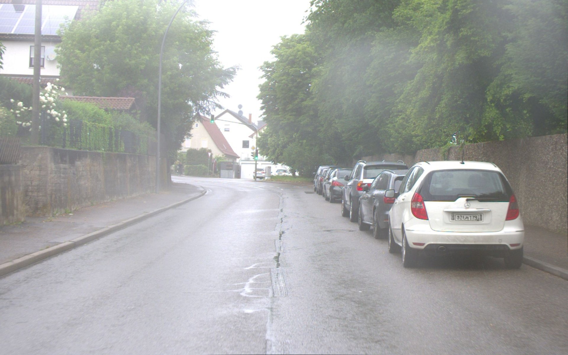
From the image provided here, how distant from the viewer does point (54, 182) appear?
25.7 metres

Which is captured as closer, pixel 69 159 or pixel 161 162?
pixel 69 159

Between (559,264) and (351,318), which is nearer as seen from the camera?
(351,318)

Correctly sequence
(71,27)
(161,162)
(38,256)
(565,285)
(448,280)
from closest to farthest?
(565,285) → (448,280) → (38,256) → (161,162) → (71,27)

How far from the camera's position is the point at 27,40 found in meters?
56.6

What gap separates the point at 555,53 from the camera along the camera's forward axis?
55.3ft

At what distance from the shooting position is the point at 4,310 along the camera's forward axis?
10.7 metres

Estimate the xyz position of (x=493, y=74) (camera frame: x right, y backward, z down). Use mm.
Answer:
(5361, -25694, -2496)

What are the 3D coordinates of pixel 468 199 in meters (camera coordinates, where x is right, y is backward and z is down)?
(2.67, -14.50, 0.36)

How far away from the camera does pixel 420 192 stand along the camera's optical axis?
49.1ft

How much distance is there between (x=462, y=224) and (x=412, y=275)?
104 centimetres

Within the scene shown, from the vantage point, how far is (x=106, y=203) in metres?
31.9

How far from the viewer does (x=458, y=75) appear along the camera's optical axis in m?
26.2

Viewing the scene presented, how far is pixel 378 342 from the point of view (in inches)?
345

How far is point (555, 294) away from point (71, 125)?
57.5 feet

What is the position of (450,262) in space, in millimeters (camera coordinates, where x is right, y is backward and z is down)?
(2680, -16161, 1400)

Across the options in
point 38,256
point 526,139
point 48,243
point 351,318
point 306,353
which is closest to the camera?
point 306,353

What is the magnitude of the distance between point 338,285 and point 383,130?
158 ft

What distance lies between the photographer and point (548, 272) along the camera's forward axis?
1460 cm

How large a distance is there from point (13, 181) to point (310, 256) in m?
8.29

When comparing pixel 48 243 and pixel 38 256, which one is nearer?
pixel 38 256

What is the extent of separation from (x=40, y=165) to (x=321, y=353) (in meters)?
18.9

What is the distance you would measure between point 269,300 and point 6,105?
12232 mm
